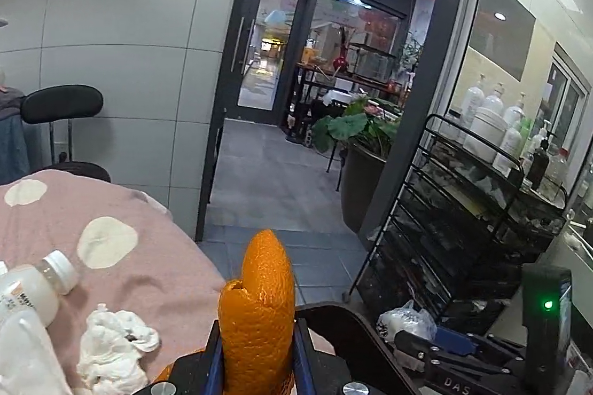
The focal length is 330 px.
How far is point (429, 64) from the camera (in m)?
1.25
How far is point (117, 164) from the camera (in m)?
1.24
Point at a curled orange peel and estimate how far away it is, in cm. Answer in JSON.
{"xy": [258, 316], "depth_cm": 10.0}
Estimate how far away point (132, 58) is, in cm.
100.2
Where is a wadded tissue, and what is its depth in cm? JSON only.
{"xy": [114, 353], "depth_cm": 21.7}
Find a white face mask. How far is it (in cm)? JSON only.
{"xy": [20, 380], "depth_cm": 15.8}
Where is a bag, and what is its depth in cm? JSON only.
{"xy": [407, 324], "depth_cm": 27.4}
